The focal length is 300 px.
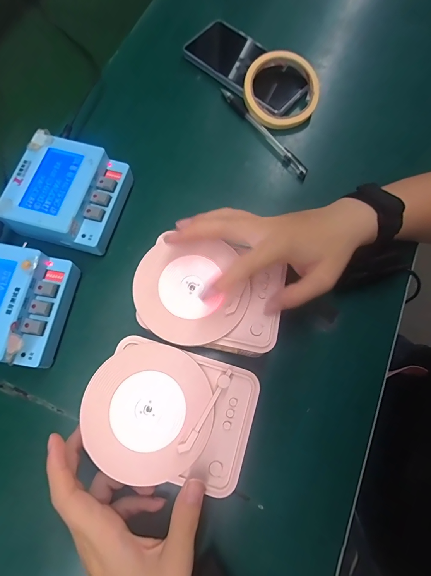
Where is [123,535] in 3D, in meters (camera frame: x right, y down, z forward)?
(-0.062, 0.165, 0.203)

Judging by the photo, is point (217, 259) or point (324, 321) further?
point (324, 321)

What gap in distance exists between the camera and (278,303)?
0.845ft

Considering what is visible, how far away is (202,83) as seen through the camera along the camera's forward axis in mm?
404

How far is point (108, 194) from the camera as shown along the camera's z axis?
31.5cm

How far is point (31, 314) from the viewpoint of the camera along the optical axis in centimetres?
27.4

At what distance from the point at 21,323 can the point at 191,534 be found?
213mm

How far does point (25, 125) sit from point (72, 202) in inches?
10.28

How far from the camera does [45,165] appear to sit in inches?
12.08

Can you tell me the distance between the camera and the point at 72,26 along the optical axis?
491 millimetres

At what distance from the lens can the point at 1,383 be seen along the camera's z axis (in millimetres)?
286

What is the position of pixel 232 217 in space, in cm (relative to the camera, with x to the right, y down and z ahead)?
(1.4, -5.9, 25.4)

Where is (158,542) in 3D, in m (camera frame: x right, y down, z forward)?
(-0.039, 0.174, 0.209)

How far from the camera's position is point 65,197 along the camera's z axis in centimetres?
29.9

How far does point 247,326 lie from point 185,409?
0.280 ft

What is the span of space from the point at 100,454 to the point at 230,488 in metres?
0.102

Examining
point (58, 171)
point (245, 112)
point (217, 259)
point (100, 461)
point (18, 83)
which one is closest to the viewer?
point (100, 461)

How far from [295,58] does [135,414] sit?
1.426 feet

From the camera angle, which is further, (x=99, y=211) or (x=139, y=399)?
(x=99, y=211)

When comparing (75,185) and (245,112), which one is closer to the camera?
(75,185)

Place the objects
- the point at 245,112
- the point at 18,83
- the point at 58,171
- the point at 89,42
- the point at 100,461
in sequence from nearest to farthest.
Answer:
the point at 100,461 → the point at 58,171 → the point at 245,112 → the point at 18,83 → the point at 89,42

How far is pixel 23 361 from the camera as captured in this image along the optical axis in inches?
10.43

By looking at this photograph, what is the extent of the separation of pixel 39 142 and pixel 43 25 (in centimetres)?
22.1
